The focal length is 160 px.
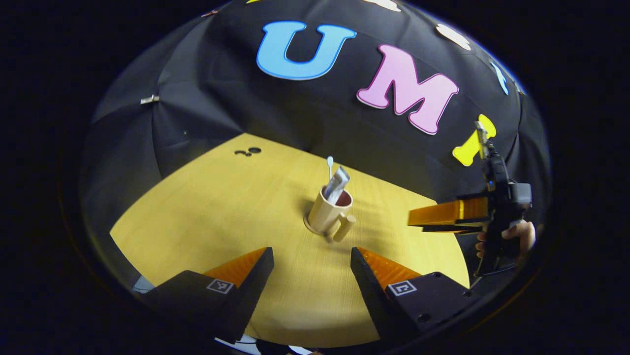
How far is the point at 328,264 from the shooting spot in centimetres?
29.4

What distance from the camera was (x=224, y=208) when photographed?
330 millimetres

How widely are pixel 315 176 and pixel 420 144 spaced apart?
0.456m

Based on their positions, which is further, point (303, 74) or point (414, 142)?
point (414, 142)

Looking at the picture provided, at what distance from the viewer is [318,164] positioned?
0.639 meters

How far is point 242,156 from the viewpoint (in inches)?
20.98

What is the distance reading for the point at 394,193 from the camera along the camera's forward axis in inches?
25.26

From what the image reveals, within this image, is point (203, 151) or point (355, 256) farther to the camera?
point (203, 151)

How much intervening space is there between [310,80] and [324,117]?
0.173m

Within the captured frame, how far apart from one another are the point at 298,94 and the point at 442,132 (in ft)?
1.955

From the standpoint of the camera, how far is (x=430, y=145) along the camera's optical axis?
20.06 inches

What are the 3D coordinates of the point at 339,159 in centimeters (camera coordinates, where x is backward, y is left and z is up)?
(-67.6, -11.0, 10.7)

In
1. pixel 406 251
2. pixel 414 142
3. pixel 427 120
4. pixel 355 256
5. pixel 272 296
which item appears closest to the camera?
pixel 355 256

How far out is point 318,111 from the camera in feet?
1.771

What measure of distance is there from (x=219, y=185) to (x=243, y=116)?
0.405 meters

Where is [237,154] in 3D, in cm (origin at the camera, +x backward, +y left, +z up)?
(-53.3, 28.7, 11.5)

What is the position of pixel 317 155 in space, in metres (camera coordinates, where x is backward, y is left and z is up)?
(-0.688, -0.011, 0.133)

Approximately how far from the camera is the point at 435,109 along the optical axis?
40.4 centimetres

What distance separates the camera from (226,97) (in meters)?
0.495

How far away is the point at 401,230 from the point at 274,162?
52.7 cm

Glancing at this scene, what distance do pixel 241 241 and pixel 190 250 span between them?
0.118 m

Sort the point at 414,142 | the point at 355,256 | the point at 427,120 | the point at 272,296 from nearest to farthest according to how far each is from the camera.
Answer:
1. the point at 355,256
2. the point at 272,296
3. the point at 427,120
4. the point at 414,142
